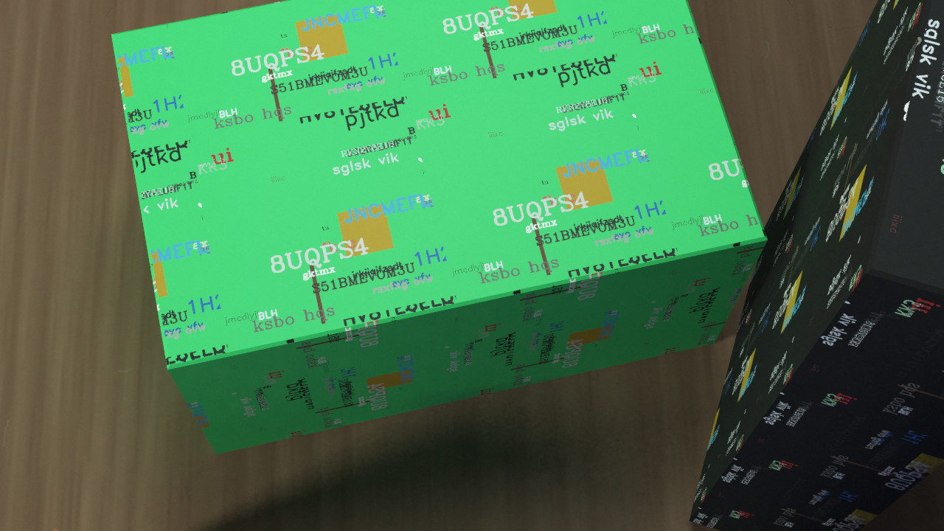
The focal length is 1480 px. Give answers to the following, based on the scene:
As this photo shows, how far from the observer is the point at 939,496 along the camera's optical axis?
0.432 m

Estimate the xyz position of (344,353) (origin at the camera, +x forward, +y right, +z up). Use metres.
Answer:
(0.377, -0.032, -0.022)

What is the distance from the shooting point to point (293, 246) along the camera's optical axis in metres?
0.369

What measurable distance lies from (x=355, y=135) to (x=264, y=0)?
0.422 feet

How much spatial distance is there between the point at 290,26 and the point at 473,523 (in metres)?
0.150

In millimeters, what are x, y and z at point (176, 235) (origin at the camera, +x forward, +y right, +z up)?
(370, -74, 7)

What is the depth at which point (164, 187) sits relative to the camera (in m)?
0.375

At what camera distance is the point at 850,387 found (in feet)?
0.968

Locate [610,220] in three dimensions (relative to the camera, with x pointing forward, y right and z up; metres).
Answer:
(0.373, 0.035, 0.011)

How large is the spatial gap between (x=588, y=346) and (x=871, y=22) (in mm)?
127

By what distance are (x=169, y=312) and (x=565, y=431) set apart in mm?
132

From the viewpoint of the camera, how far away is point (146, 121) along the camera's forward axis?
0.382 meters

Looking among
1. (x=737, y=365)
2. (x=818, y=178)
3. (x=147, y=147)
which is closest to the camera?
(x=818, y=178)

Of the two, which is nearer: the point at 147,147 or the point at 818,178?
the point at 818,178

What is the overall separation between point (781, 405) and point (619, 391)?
0.128m

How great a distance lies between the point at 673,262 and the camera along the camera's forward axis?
37.1 cm

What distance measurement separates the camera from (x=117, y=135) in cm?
47.2

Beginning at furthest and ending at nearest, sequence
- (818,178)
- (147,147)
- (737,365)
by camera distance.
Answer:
(737,365)
(147,147)
(818,178)

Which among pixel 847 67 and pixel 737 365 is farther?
pixel 737 365

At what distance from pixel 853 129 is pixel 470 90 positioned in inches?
4.32

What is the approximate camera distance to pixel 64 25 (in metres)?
0.486

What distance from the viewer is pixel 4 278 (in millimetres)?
453
